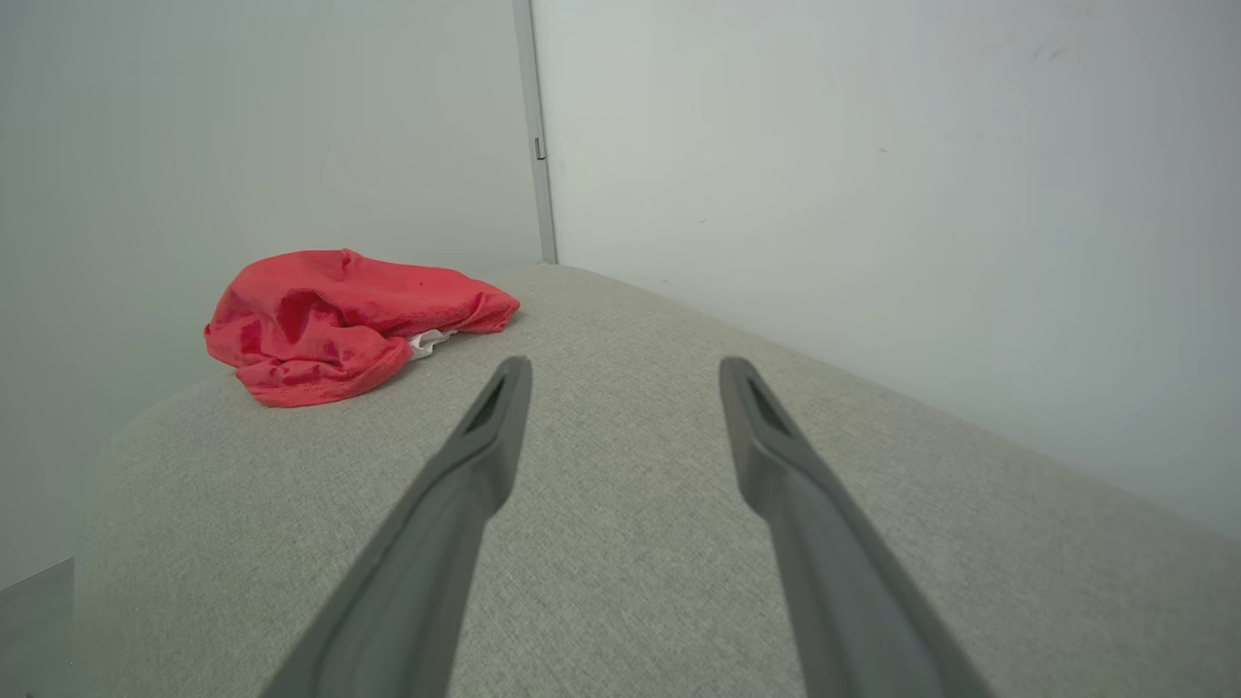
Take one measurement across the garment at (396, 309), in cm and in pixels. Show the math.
Actual size ≈ 26.3 cm
Edges: (208, 348), (499, 289)
Size in pixels = √((499 − 208)² + (348 − 289)²) = 297 px
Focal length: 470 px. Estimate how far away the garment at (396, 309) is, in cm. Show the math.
Depth = focal length × actual size ÷ size in pixels = 470 × 26.3 ÷ 297 = 41.6 cm
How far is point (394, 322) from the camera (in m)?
0.39
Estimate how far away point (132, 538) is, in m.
0.28
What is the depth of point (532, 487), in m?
0.29
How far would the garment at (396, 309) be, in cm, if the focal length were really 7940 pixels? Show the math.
Depth = focal length × actual size ÷ size in pixels = 7940 × 26.3 ÷ 297 = 703.1 cm
